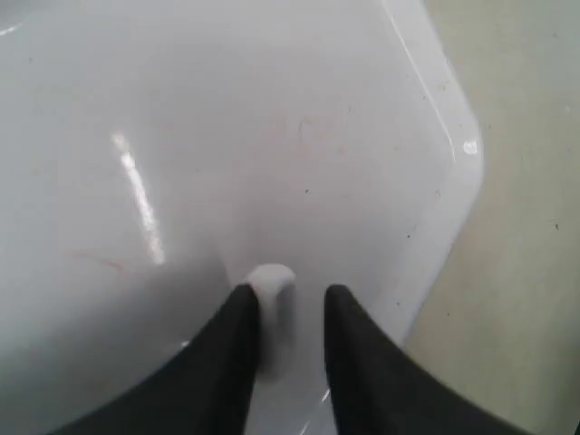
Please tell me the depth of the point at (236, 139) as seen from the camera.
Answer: 159 mm
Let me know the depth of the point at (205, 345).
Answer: 88 mm
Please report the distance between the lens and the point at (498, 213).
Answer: 293 mm
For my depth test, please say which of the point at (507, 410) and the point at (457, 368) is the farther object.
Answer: the point at (457, 368)
